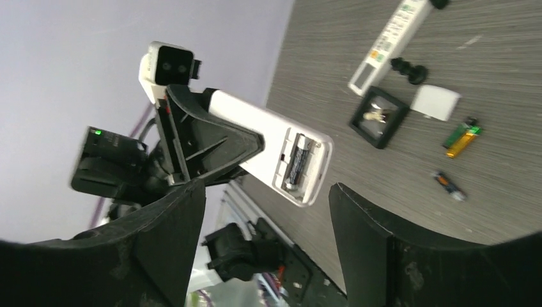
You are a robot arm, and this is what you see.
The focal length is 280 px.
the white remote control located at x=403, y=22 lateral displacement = Right: 7.1 in
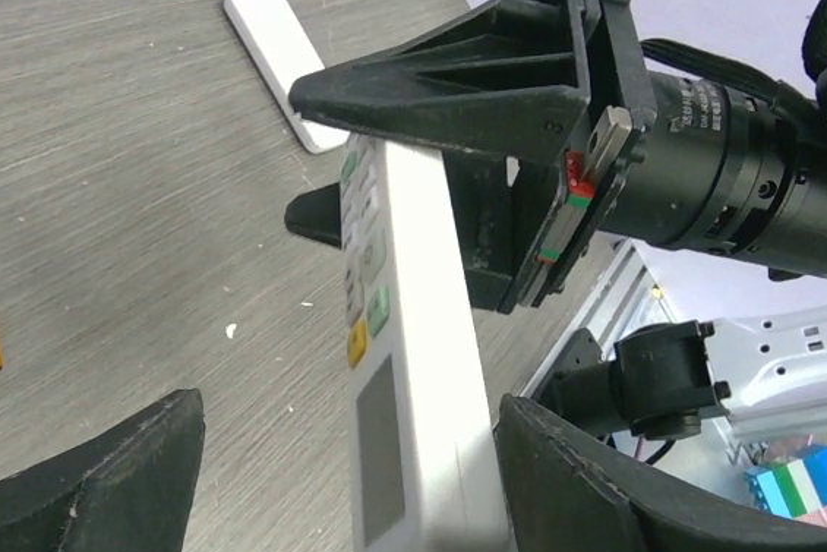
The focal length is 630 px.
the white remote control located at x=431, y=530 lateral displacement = Right: 0.6 in
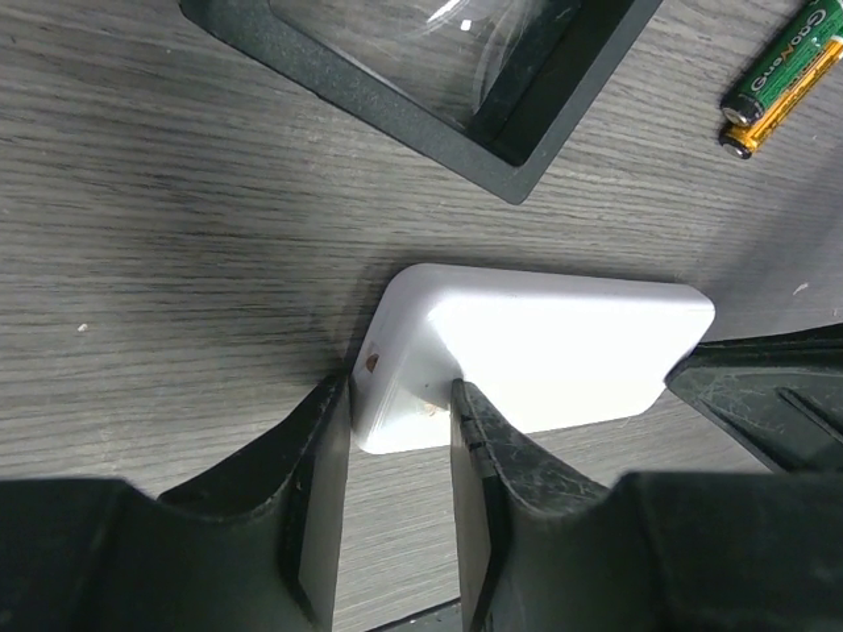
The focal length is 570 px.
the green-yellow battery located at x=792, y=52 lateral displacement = Right: 4.1 in
